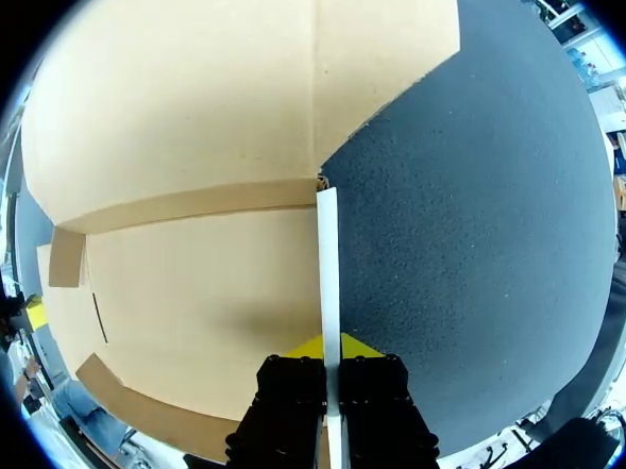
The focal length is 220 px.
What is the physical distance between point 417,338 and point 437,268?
39mm

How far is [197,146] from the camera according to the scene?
3.70 inches

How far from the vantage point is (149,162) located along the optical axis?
98 millimetres

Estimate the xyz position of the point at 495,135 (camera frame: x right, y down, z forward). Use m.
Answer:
(0.110, -0.064, 0.093)

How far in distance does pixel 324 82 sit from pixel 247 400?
18.2 cm

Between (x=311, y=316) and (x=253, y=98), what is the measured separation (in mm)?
110

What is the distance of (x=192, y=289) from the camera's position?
9.6 centimetres

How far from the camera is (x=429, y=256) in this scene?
98 millimetres

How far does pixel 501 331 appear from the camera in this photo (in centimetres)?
9.7

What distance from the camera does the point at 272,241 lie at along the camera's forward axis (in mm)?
93

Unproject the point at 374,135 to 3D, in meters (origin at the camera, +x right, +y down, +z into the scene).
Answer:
(0.029, -0.048, 0.097)

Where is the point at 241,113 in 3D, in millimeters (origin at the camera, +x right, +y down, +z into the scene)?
(-37, -61, 97)

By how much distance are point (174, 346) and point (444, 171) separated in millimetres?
176

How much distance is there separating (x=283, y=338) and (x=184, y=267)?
0.194ft

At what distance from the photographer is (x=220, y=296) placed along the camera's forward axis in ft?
0.314

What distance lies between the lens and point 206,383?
0.101 m

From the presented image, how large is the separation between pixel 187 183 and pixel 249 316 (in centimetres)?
7.0

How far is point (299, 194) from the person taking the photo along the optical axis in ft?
0.317
